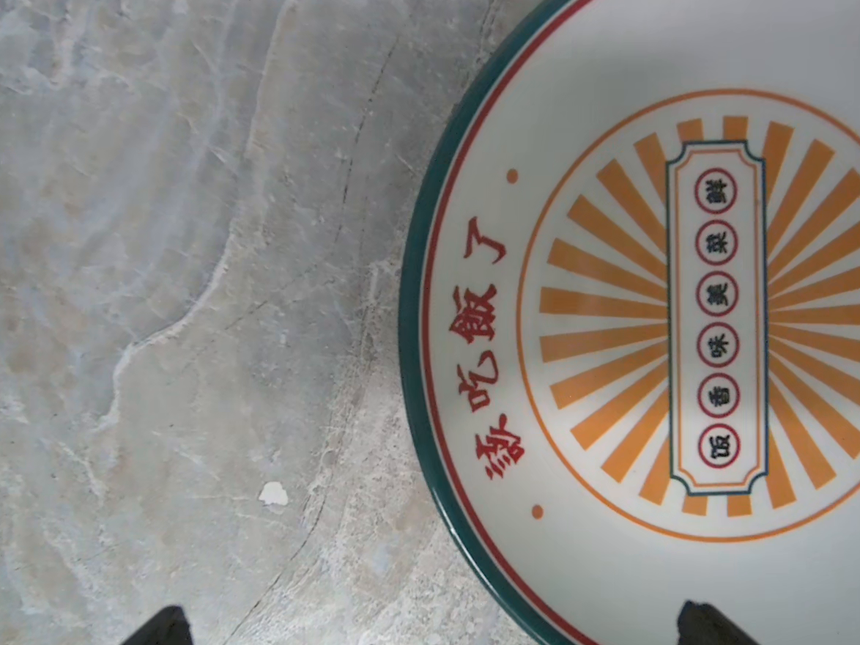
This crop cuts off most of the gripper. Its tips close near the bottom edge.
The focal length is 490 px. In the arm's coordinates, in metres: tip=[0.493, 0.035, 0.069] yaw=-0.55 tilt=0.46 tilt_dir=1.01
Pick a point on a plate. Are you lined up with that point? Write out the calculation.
Plate: pixel (757, 328)
Going straight down, the gripper lands at: (426, 523)
Error right in the image ≈ 0.098 m
Error up in the image ≈ 0.056 m
Image right, in the arm's axes = (cos(yaw), sin(yaw)) = (cos(-0.55), sin(-0.55)) = (0.853, -0.523)
Image up, in the arm's axes = (-sin(yaw), cos(yaw)) = (0.523, 0.853)
Move = error right · image right + error up · image up = 0.098 · (0.853, -0.523) + 0.056 · (0.523, 0.853) = (0.113, -0.003) m
Goal = tip + move = (0.493, 0.035) + (0.113, -0.003) = (0.606, 0.032) m
Length of the move = √(0.113² + (-0.003)²) = 0.113 m
Lined up (within 0.02 m)? 0.113 ≥ 0.02, so no
